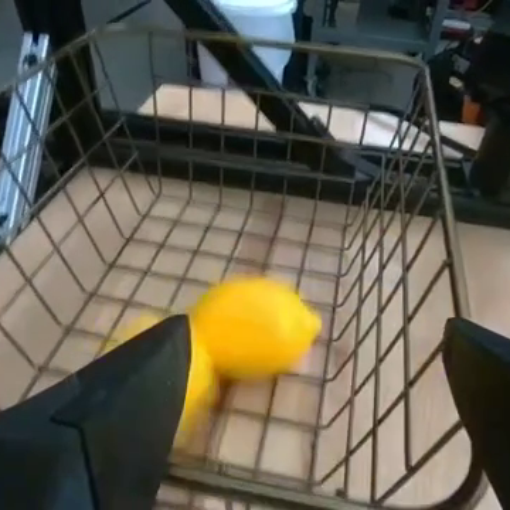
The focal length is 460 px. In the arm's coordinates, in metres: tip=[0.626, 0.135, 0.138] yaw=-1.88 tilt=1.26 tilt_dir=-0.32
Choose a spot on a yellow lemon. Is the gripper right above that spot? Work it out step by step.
Yellow lemon: at (254, 329)
Spot straight below the gripper: below the picture
Error right in the picture ≈ -0.022 m
Error up in the picture ≈ 0.080 m
Picture right, in the arm's axes = (cos(yaw), sin(yaw)) = (cos(-1.88), sin(-1.88)) = (-0.304, -0.953)
Picture up, in the arm's axes = (-sin(yaw), cos(yaw)) = (0.953, -0.304)
Move = error right · picture right + error up · picture up = -0.022 · (-0.304, -0.953) + 0.080 · (0.953, -0.304) = (0.083, -0.003) m
New position = tip + move = (0.626, 0.135) + (0.083, -0.003) = (0.709, 0.132) m
Length of the move = √(0.083² + (-0.003)²) = 0.083 m
Lined up (within 0.02 m)? 0.083 ≥ 0.02, so no
